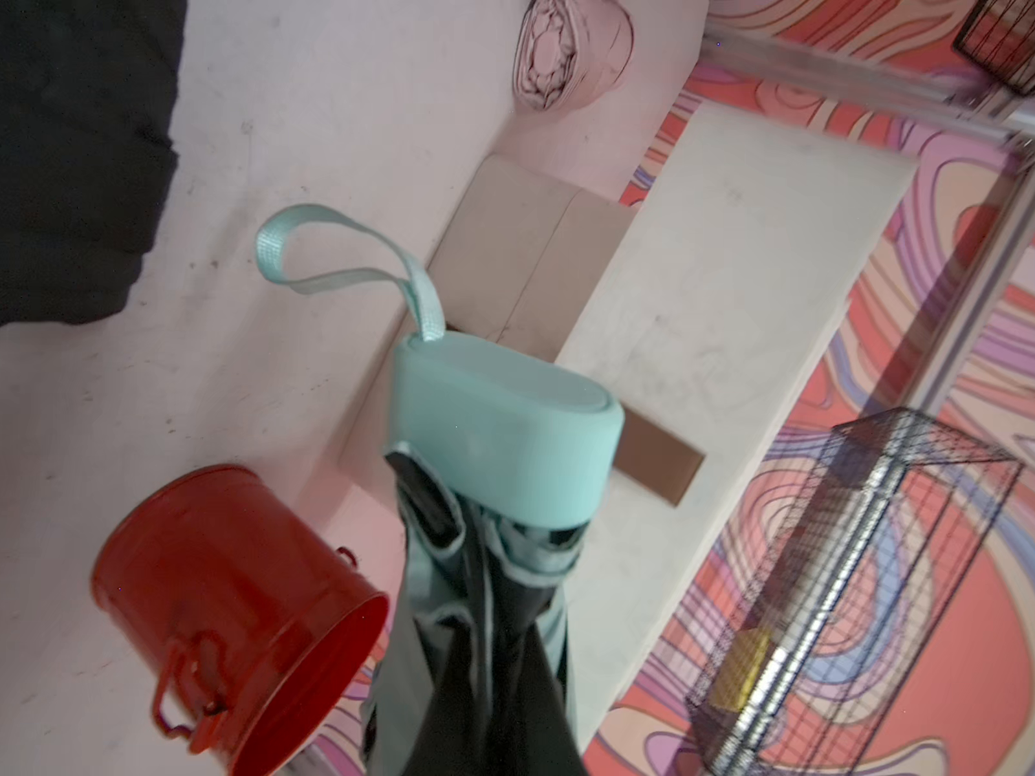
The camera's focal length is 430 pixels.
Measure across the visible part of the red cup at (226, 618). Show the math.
True size: about 14.2 cm
Opposite edges: (118, 527), (332, 707)
Size in pixels = sqrt((332 - 118)^2 + (707 - 527)^2) = 280 px
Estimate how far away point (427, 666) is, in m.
0.08
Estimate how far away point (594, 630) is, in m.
0.17
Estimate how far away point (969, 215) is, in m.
0.58
